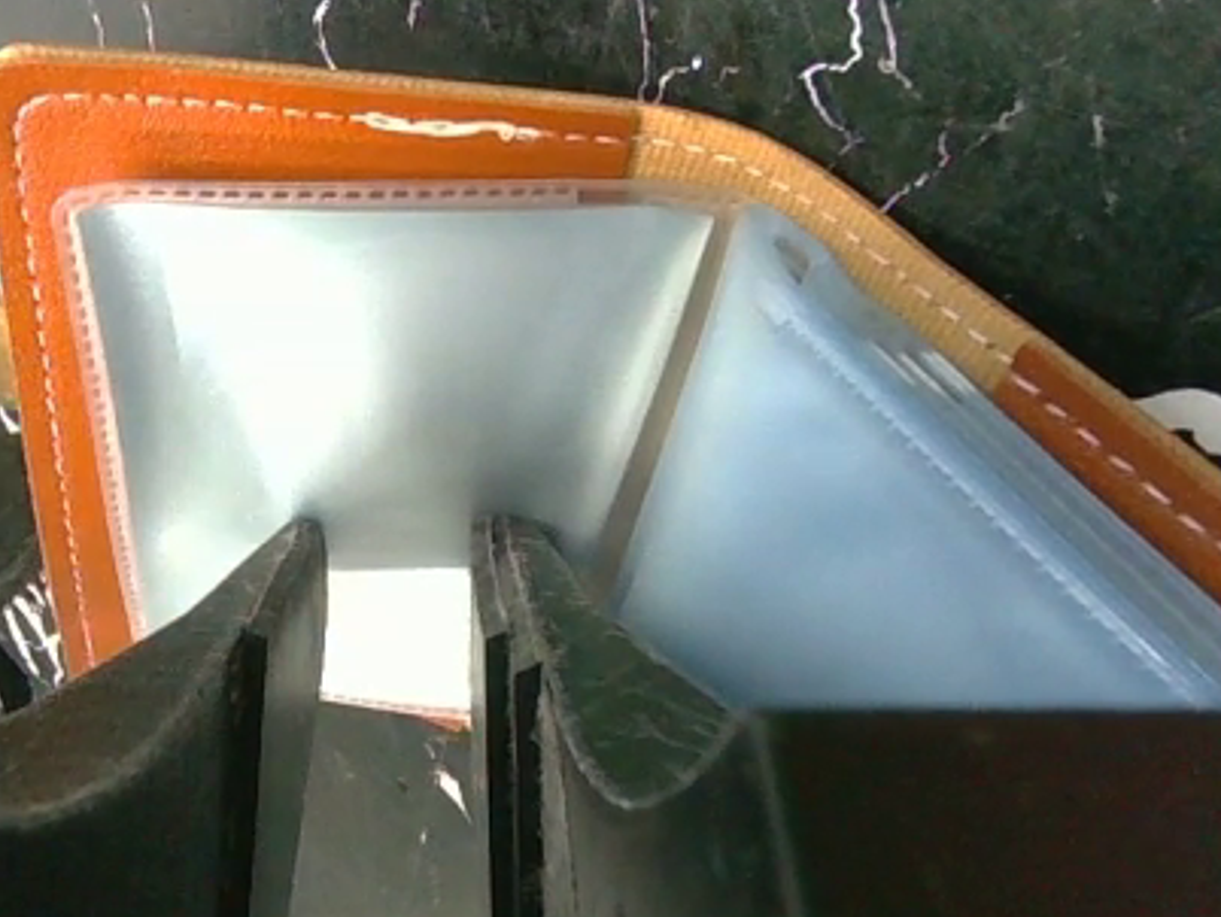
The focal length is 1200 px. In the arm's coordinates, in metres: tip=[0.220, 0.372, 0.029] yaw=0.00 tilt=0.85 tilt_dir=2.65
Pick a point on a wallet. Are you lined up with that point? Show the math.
Wallet: pixel (387, 308)
Spot straight below the gripper: (395, 543)
Offset right in the picture ≈ 0.007 m
Offset up in the picture ≈ 0.037 m
Picture right, in the arm's axes = (cos(yaw), sin(yaw)) = (cos(0.00), sin(0.00)) = (1.000, 0.000)
Picture up, in the arm's axes = (-sin(yaw), cos(yaw)) = (0.000, 1.000)
Move = offset right × picture right + offset up × picture up = 0.007 × (1.000, 0.000) + 0.037 × (0.000, 1.000) = (0.007, 0.037) m
Target = tip + move = (0.220, 0.372) + (0.007, 0.037) = (0.227, 0.409) m
Length of the move = √(0.007² + 0.037²) = 0.038 m
Lined up (within 0.02 m)? 0.038 ≥ 0.02, so no
